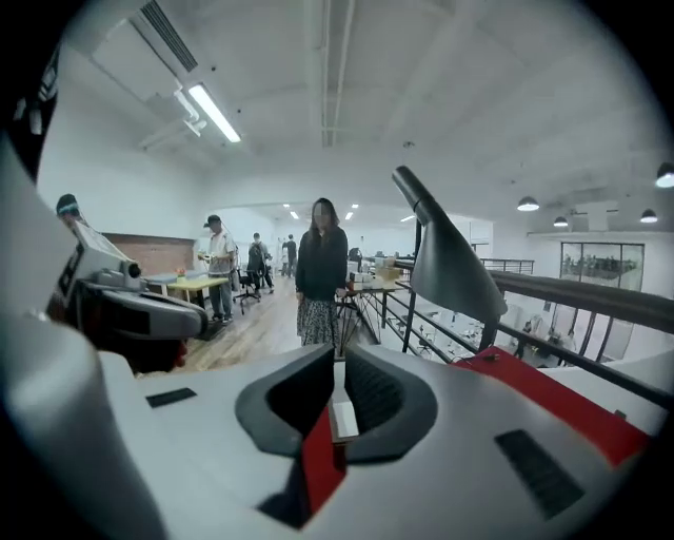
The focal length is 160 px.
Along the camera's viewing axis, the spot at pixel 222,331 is 2.0 m out.
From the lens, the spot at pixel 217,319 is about 2.3 m away.
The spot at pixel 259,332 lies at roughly 2.1 m from the camera.
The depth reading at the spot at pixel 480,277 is 0.2 m.
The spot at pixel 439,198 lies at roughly 3.4 m from the camera.
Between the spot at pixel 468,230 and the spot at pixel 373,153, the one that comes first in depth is the spot at pixel 373,153.
